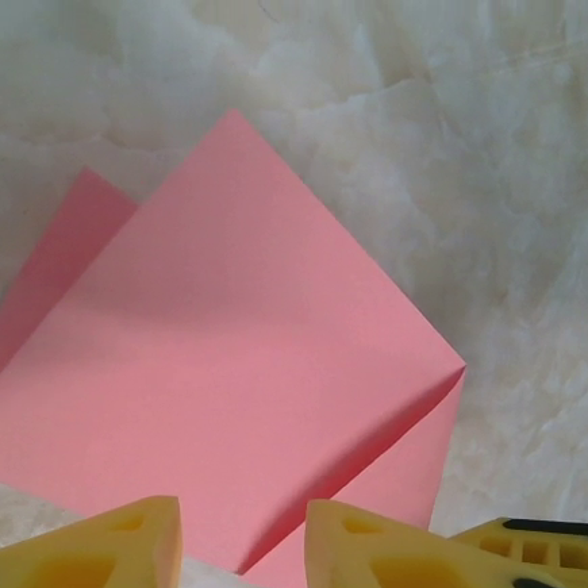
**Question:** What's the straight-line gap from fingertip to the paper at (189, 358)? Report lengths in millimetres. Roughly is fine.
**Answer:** The paper at (189, 358) sits 81 mm from the gripper's fingertips.

